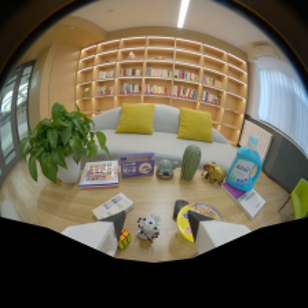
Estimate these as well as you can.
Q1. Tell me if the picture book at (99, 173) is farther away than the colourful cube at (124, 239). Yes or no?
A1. yes

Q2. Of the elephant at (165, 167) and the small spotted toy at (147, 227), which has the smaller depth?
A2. The small spotted toy, it seems.

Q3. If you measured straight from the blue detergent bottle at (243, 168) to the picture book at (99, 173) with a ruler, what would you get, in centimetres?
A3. ~68.6 centimeters

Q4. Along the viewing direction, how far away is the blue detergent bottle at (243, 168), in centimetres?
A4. Roughly 43.8 centimeters from the viewpoint.

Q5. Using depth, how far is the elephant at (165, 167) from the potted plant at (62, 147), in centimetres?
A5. 45.0 centimeters

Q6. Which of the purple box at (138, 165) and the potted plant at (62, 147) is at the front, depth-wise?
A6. The potted plant is nearer the lens.

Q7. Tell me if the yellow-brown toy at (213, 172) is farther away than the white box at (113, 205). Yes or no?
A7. yes

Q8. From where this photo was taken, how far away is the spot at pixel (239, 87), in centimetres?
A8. Around 193.5 centimeters.

